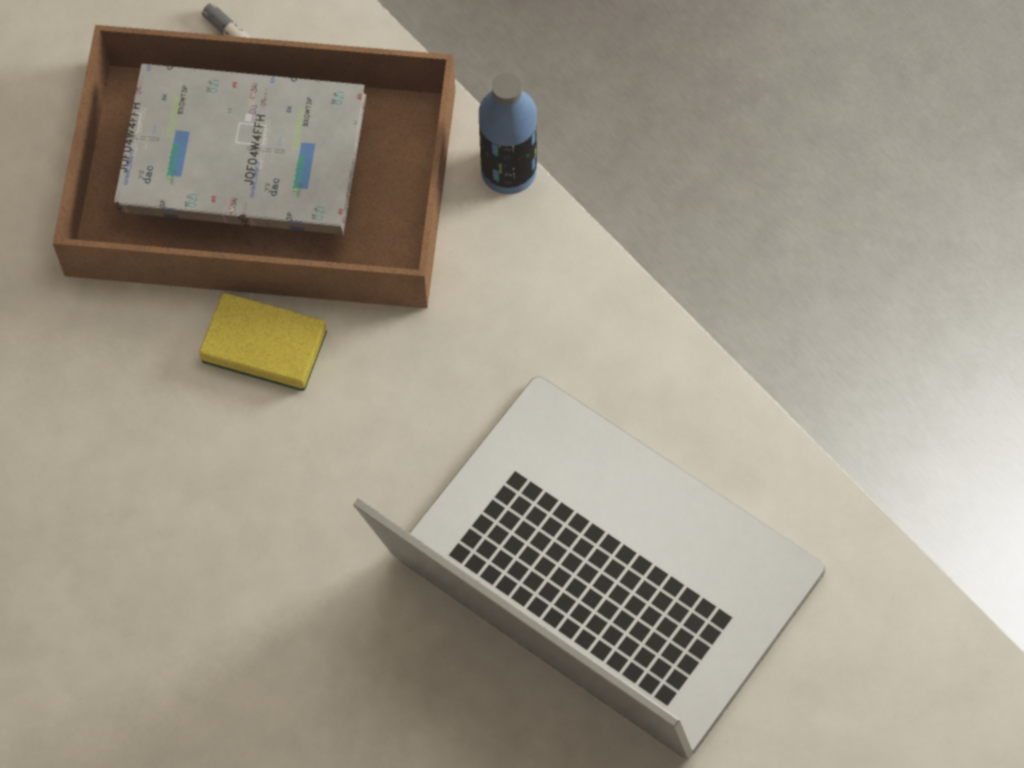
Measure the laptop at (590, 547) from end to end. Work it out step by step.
Physical span ≈ 35.5 cm
Edges: (466, 461), (758, 664)
Apparent span = sqrt((758 - 466)^2 + (664 - 461)^2) = 356 px
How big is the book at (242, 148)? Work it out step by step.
Physical span ≈ 23.8 cm
Edges: (127, 137), (354, 159)
Apparent span = sqrt((354 - 127)^2 + (159 - 137)^2) = 228 px
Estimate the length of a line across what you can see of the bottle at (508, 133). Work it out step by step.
Physical span ≈ 5.8 cm
Edges: (479, 133), (536, 133)
Apparent span = 536 - 479 = 57 px
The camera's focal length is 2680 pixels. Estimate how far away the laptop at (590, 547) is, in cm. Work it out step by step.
Distance from the camera = focal length * physical span / apparent span = 2680 * 35.5 / 356 = 267.2 cm
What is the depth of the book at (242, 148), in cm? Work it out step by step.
Distance from the camera = focal length * physical span / apparent span = 2680 * 23.8 / 228 = 279.8 cm
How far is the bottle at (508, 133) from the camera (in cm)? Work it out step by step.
Distance from the camera = focal length * physical span / apparent span = 2680 * 5.8 / 57 = 272.7 cm
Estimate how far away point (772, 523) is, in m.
2.662
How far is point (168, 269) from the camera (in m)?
2.742
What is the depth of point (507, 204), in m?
2.812
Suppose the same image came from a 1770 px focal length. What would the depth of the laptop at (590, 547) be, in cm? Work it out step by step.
Distance from the camera = focal length * physical span / apparent span = 1770 * 35.5 / 356 = 176.5 cm
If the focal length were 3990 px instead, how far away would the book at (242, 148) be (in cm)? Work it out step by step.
Distance from the camera = focal length * physical span / apparent span = 3990 * 23.8 / 228 = 416.5 cm
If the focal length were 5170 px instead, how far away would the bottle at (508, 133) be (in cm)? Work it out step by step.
Distance from the camera = focal length * physical span / apparent span = 5170 * 5.8 / 57 = 526.1 cm
